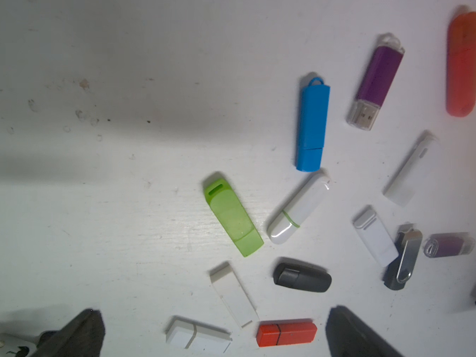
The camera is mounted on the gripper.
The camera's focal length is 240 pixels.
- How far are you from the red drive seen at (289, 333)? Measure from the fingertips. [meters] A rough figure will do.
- approximately 0.15 m
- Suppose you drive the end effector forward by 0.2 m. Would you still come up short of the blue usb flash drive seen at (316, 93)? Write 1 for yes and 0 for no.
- 0
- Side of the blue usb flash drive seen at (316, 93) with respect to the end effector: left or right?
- right
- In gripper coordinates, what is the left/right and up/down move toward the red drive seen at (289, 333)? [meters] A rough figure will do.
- 0.06 m to the right, then 0.12 m down
